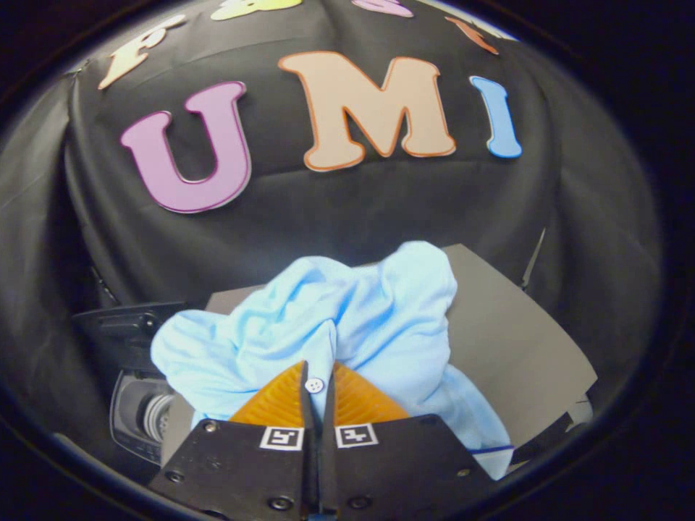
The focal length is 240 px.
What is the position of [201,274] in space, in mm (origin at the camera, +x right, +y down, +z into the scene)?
(-355, 37, 501)

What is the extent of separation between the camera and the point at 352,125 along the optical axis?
1.249ft

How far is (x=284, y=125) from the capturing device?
1.172 ft

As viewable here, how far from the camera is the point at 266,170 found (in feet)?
1.320

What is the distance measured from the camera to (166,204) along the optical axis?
390 millimetres

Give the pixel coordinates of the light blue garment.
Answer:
(358,318)

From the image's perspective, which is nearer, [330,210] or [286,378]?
[286,378]

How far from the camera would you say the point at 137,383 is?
319 millimetres

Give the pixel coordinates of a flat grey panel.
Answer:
(511, 340)

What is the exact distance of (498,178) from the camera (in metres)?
0.507

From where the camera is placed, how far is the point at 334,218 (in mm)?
488

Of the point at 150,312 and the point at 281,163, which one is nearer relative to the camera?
the point at 150,312

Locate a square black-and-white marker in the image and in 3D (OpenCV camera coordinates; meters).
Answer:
[282, 438], at (-0.019, 0.067, 0.055)

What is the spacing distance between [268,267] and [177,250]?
232 mm

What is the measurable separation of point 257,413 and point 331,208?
0.446 meters

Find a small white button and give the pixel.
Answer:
[314,386]

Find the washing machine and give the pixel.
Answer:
[137, 405]

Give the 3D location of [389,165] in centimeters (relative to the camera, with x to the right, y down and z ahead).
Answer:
(9.0, -22.2, 44.4)

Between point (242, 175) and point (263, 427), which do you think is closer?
point (263, 427)

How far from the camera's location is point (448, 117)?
0.398 meters

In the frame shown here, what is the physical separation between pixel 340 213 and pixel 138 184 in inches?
18.94

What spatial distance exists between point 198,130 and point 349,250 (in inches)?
17.50
